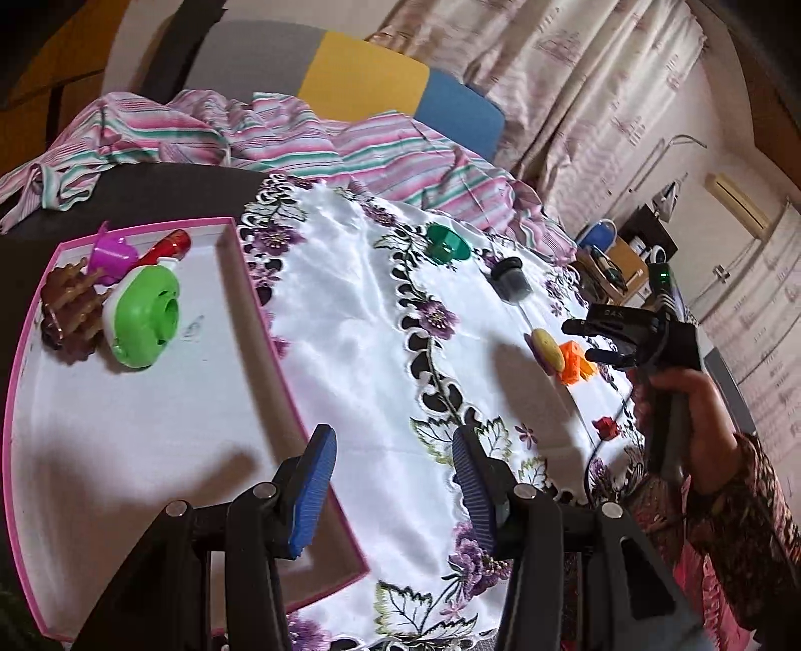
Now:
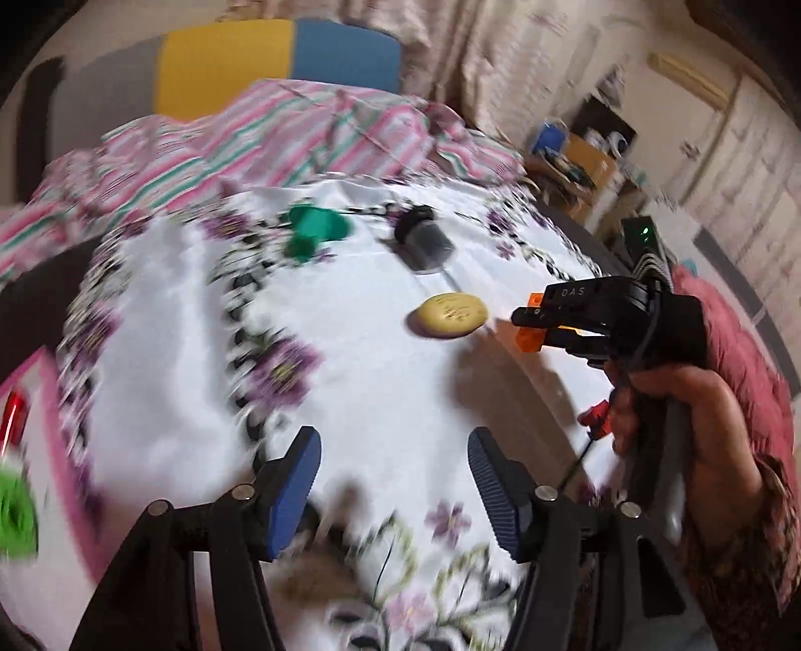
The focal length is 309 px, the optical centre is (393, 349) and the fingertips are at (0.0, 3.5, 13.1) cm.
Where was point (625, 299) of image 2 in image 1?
[647, 327]
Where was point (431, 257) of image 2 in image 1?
[515, 294]
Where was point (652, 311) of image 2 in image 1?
[662, 331]
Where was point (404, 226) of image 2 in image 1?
[501, 268]
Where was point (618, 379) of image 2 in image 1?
[638, 380]
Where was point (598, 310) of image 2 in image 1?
[630, 330]
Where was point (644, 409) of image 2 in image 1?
[656, 399]
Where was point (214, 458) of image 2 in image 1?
[391, 346]
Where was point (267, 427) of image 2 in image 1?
[429, 343]
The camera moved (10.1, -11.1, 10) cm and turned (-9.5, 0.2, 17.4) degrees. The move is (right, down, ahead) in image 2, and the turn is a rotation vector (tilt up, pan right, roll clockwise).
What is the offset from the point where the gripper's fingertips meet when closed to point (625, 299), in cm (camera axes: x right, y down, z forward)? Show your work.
In image 1: (647, 327)
Lens distortion: too large to triangulate
Depth by eye ~ 13.9 cm
Right of the camera ~ 13.3 cm
Down from the camera ~ -2.9 cm
Offset = (right, down, depth) - fingertips = (13.3, -2.9, 13.9) - (0.0, 3.5, 13.1) = (13.3, -6.4, 0.8) cm
Would the fingertips close on that exact spot? no
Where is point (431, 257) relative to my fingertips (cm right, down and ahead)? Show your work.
In image 1: (515, 294)
Lens distortion: too large to triangulate
Depth by eye ~ 31.5 cm
Right of the camera ~ 4.0 cm
Down from the camera ~ -9.8 cm
Offset = (right, down, depth) - fingertips = (4.0, -9.8, 31.5) - (0.0, 3.5, 13.1) = (4.0, -13.3, 18.4) cm
Would the fingertips close on that exact spot? no
